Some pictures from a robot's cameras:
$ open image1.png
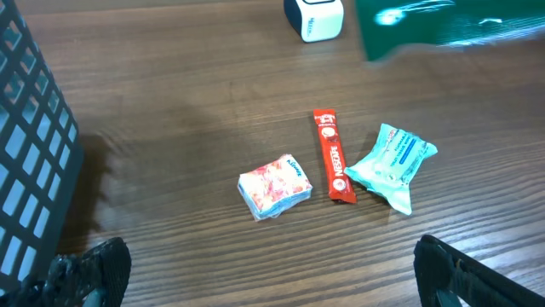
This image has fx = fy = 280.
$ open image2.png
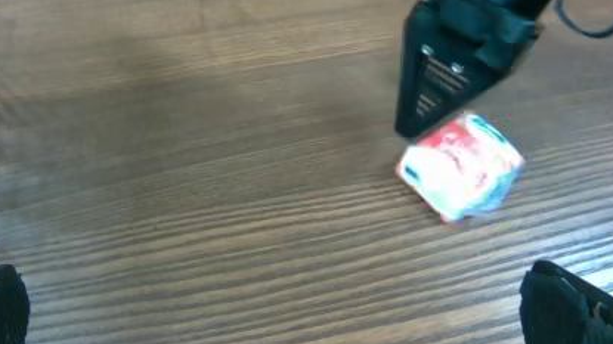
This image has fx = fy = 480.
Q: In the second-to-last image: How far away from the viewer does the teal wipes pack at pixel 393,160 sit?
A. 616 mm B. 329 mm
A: B
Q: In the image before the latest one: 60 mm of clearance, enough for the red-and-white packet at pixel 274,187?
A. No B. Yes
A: A
